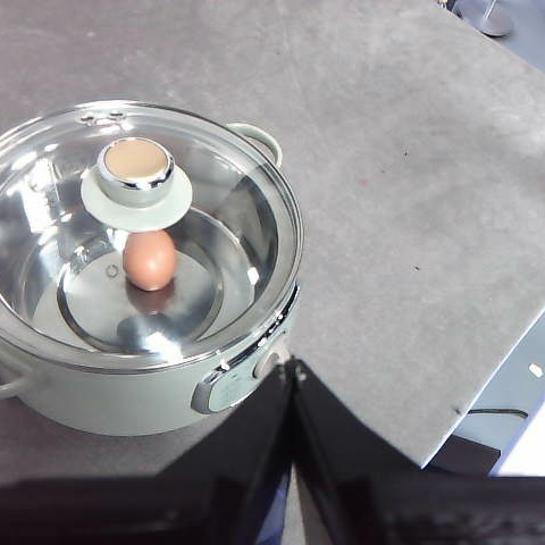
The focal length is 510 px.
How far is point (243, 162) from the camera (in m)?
0.44
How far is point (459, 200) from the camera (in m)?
0.64
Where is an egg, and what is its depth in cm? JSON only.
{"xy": [149, 259], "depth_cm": 43.8}
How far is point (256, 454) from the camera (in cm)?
8.4
